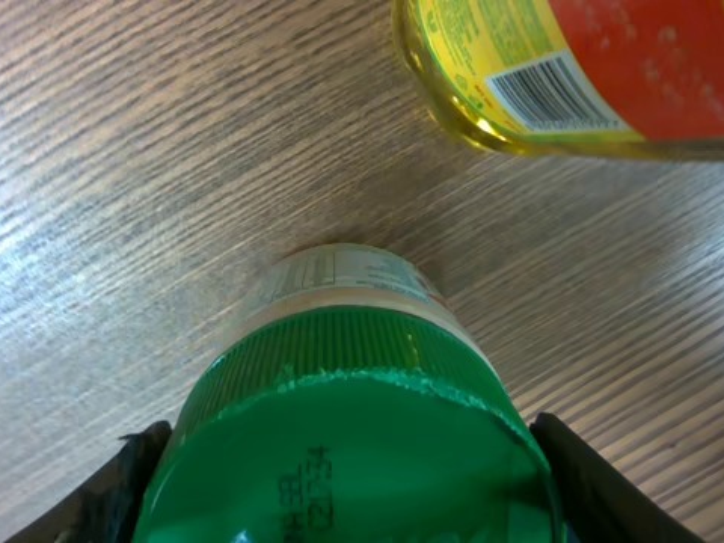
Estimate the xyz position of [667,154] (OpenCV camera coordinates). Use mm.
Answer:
(50, -19, 79)

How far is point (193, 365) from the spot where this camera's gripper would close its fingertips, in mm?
78

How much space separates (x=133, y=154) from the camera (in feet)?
0.45

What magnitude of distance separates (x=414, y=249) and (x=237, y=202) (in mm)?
55

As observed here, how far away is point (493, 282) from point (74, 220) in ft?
0.42

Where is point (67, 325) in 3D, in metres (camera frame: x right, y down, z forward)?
(-0.087, 0.016, 0.145)

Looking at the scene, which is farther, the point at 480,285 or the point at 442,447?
the point at 480,285

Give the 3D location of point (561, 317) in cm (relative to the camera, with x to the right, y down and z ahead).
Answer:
(6.9, 1.6, 16.7)

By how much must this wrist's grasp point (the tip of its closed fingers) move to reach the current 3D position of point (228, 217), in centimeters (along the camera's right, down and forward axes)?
(-3.9, -5.0, 4.8)

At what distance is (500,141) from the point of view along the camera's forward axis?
0.13 m

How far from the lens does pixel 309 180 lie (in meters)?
0.14

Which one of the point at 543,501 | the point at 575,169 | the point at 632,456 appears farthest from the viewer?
the point at 632,456

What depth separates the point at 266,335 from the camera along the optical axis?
3.27 inches

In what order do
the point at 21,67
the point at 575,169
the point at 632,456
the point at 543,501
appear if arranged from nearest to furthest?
the point at 543,501 < the point at 21,67 < the point at 575,169 < the point at 632,456

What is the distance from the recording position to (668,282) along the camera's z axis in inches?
6.68

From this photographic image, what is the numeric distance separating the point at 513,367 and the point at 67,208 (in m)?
0.15

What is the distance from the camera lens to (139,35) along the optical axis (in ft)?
0.42

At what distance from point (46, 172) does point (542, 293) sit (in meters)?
0.15

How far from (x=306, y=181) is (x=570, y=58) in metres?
0.09

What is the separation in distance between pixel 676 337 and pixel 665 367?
12 millimetres

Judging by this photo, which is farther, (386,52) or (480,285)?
(480,285)

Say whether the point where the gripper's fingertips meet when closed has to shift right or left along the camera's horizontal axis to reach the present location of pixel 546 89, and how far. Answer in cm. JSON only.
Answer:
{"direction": "right", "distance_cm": 3.1}

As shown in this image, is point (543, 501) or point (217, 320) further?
point (217, 320)

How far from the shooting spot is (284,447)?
66 millimetres

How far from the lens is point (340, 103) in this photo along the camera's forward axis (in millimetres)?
140

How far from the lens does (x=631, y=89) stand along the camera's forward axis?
66 millimetres

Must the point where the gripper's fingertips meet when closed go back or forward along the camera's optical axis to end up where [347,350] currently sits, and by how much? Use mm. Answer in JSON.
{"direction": "back", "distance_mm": 24}
